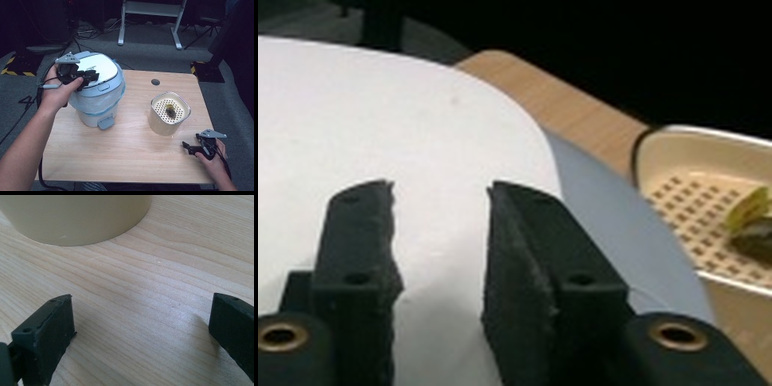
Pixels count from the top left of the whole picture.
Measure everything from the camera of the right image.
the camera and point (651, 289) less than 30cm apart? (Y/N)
Y
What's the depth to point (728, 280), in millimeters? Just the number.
339
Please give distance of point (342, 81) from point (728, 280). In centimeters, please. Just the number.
24.0
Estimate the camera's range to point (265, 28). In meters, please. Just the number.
1.900
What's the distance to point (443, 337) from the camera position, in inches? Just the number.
4.1
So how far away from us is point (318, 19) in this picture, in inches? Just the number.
78.5
